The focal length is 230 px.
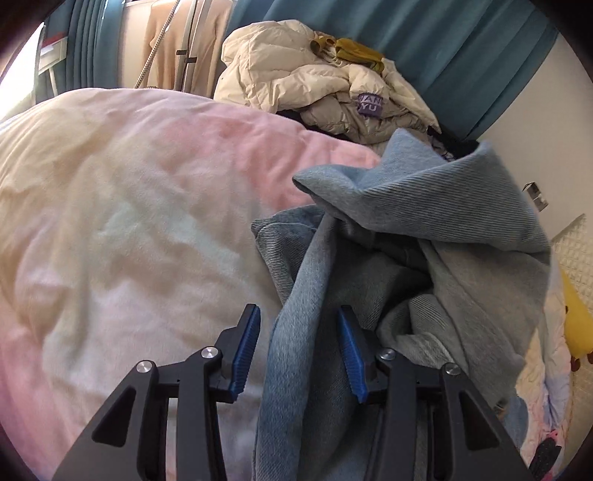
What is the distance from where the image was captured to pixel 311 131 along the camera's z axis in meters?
0.250

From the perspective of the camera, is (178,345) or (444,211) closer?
(444,211)

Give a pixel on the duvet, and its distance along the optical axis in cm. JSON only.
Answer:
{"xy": [130, 204], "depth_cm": 12.6}

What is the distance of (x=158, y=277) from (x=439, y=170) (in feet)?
0.517

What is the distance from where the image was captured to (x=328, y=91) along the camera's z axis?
570mm

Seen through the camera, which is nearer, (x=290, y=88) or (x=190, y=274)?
(x=190, y=274)

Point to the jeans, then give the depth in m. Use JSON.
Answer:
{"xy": [408, 259], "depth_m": 0.118}

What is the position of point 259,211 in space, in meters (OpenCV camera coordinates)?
(-0.028, -0.032, 0.172)

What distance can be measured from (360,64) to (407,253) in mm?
786

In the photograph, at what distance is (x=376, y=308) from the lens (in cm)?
11.4

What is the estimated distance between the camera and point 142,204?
130mm

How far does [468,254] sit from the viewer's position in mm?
88

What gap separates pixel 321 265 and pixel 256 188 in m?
0.100

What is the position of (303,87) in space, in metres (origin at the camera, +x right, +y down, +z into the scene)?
(0.023, -0.488, 0.542)

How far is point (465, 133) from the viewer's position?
3.717 feet

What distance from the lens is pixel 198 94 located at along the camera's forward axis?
2.918 ft

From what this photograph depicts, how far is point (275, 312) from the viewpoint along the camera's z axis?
14.9 cm

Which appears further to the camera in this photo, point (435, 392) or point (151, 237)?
point (151, 237)

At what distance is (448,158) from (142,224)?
1.559m
